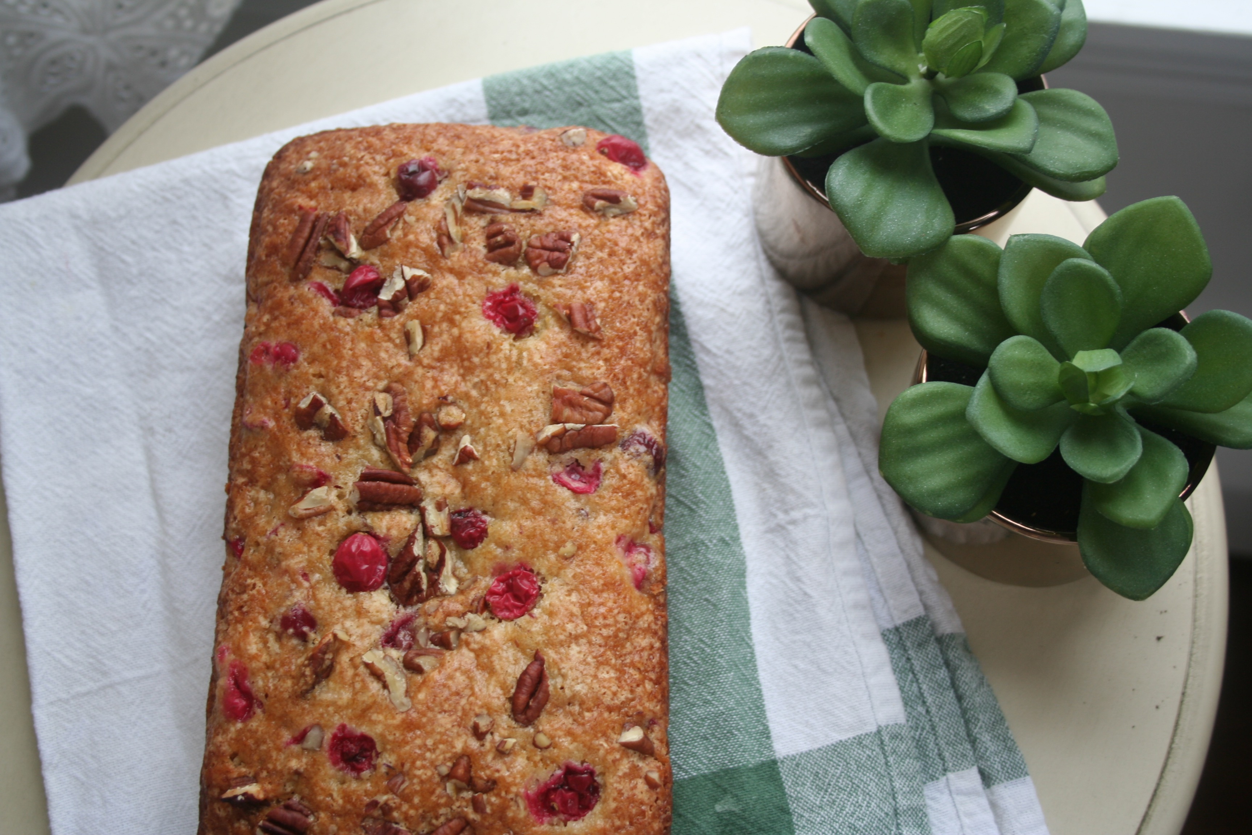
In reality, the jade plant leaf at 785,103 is 0.028 m wide.
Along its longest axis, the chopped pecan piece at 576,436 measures 0.021 m.
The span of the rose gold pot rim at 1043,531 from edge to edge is 0.077 m.
